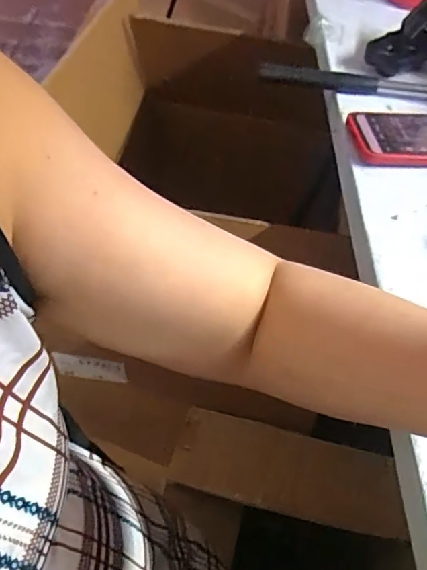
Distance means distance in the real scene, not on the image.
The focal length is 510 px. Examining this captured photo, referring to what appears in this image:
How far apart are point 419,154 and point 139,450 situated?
0.499m

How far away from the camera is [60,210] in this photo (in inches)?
9.25

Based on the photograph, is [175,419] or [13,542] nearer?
[13,542]

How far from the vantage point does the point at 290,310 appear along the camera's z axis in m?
0.296

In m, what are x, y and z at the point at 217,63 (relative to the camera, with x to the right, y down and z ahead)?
(0.016, -0.404, 1.053)

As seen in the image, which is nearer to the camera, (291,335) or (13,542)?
(13,542)

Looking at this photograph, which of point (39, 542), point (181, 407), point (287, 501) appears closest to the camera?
point (39, 542)

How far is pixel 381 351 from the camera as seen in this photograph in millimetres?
249

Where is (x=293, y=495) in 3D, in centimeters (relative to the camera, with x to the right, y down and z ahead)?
(11.3, 29.9, 67.3)

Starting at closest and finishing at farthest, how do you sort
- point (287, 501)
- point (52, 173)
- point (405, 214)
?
point (52, 173)
point (405, 214)
point (287, 501)

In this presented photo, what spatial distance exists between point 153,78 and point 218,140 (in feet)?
0.581

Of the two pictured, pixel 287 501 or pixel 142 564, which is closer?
pixel 142 564

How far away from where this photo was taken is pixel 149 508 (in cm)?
46.4

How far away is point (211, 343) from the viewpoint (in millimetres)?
304

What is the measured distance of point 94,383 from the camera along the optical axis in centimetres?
73.0

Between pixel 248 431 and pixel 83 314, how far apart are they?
510 mm

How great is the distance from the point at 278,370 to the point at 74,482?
0.637 ft

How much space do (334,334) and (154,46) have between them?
3.198 feet

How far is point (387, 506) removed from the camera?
0.654 m

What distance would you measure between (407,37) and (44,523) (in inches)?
26.33

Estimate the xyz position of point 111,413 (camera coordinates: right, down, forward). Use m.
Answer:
(-0.140, 0.183, 0.704)

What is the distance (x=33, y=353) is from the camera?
0.838 ft

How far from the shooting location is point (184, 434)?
70.8cm
